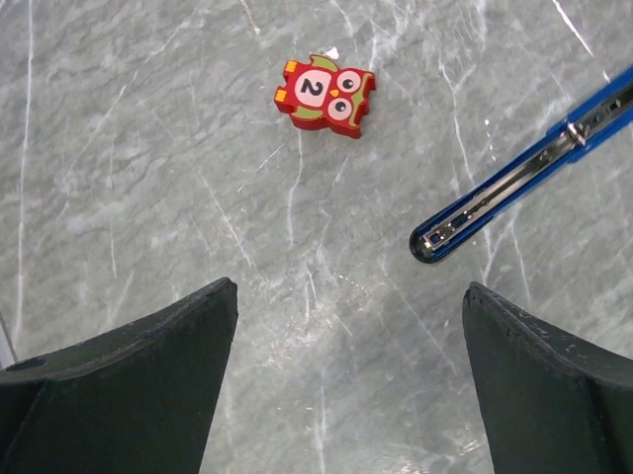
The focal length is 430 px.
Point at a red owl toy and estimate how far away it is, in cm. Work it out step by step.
Position in the image: (322, 98)
Opposite edges: (286, 83), (368, 111)
Apparent size = sqrt((368 - 286)**2 + (111 - 83)**2) = 87 px
Real size ~ 6.6 cm
Distance from the camera = focal length * real size / apparent size = 430 * 6.6 / 87 = 32.6 cm
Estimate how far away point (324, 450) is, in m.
0.301
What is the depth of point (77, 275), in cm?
33.1
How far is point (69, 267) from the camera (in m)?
0.332
